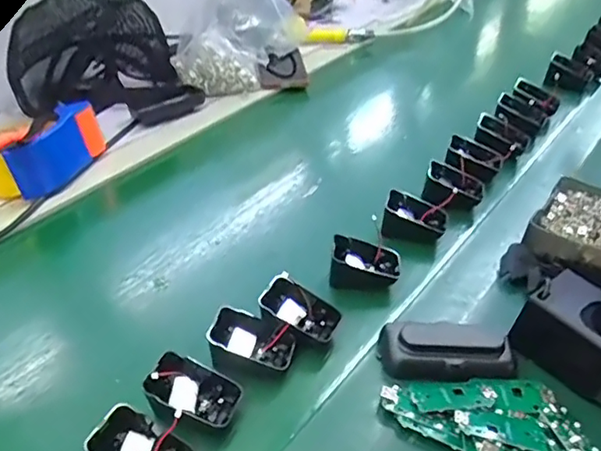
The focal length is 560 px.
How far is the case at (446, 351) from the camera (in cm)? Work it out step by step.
Opposite edges: (377, 351), (511, 351)
Physical span ≈ 10.9 cm
Span in pixels = 511 - 377 = 134 px
Depth = focal length · physical span / span in pixels = 560 · 10.9 / 134 = 45.6 cm
